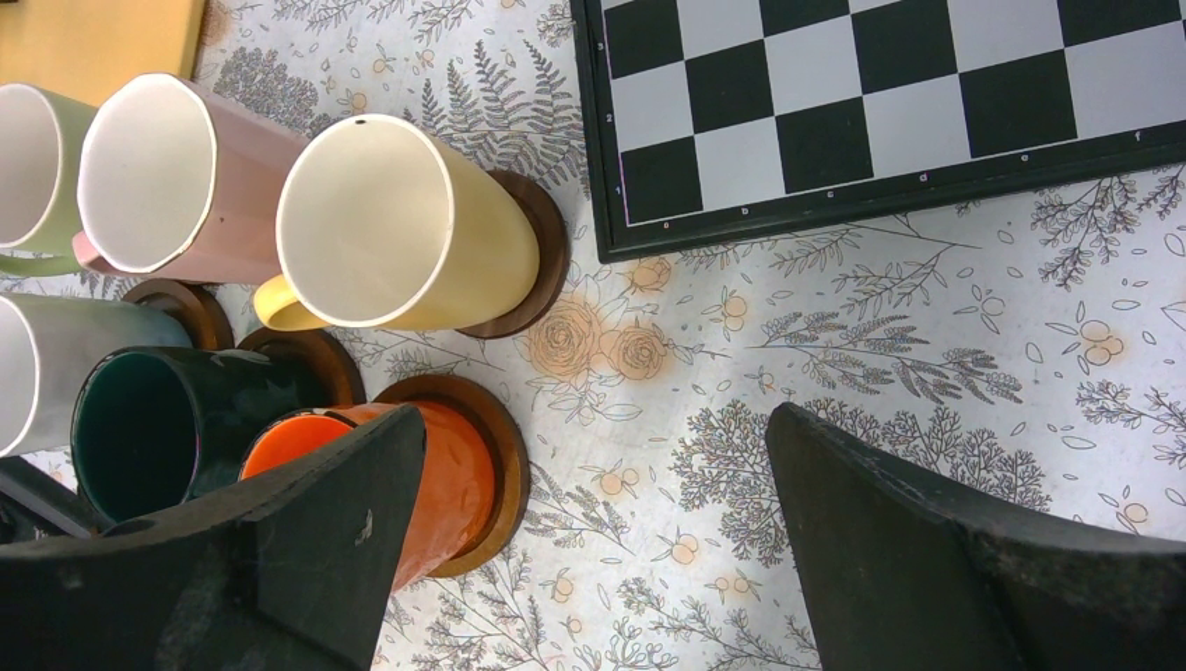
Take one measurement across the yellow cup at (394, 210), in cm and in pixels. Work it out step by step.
Physical size ≈ 7.6 cm
Endpoints: (394, 117), (396, 327)
Apparent size = sqrt((396 - 394)^2 + (327 - 117)^2) = 210 px
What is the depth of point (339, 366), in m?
0.349
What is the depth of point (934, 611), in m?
0.076
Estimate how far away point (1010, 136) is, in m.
0.233
